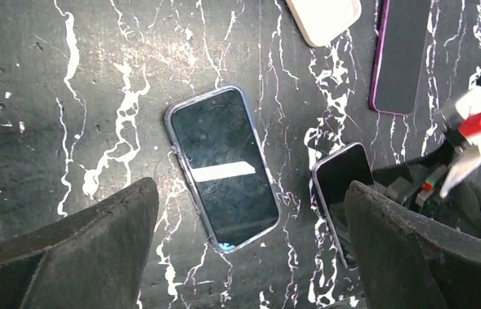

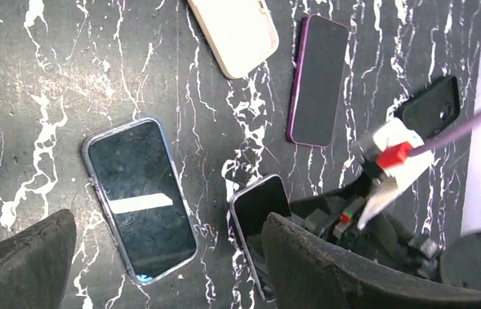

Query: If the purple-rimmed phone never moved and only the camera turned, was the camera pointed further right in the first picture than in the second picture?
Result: No
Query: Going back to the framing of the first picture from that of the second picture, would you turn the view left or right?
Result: Left
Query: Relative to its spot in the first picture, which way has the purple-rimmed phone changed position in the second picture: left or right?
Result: Left
